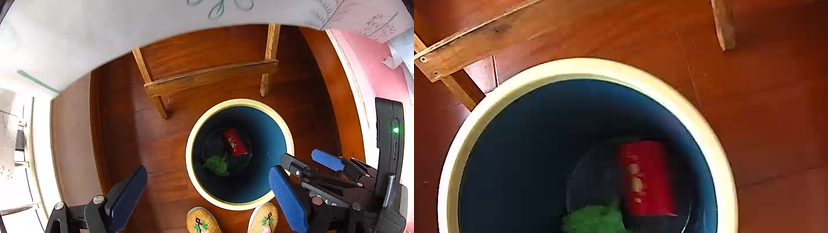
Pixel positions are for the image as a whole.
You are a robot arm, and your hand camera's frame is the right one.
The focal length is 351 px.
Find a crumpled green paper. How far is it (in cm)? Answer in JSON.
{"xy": [596, 224], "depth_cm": 45.5}
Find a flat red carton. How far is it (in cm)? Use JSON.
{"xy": [646, 179], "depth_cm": 43.9}
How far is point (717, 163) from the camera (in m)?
0.23
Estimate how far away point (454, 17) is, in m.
0.62
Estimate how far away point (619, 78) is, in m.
0.25
